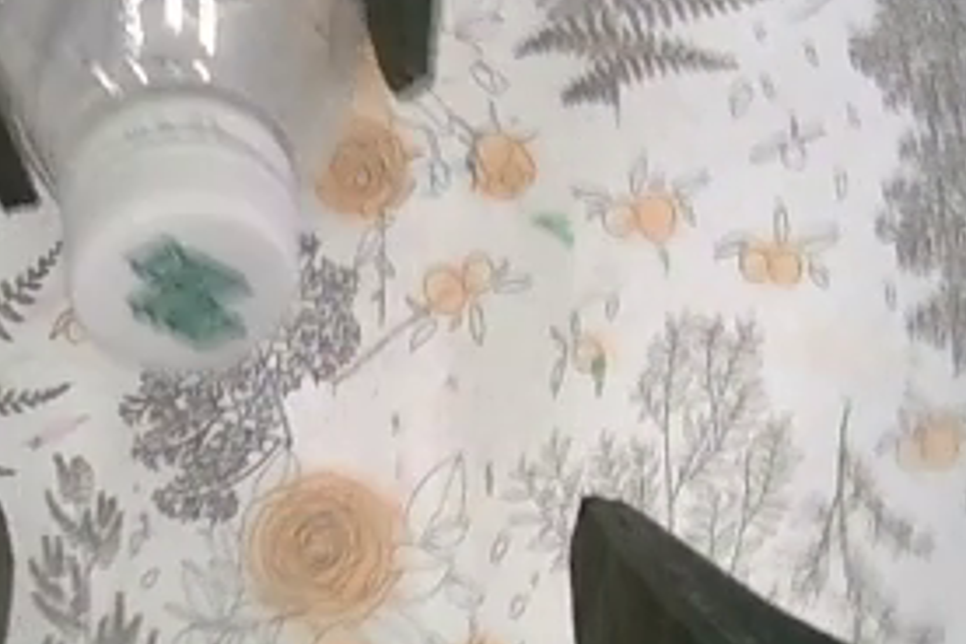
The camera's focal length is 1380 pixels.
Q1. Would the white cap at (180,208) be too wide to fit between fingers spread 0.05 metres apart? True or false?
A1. false

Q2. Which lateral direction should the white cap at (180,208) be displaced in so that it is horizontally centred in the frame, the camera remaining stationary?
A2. right

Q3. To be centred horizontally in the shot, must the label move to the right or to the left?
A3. right

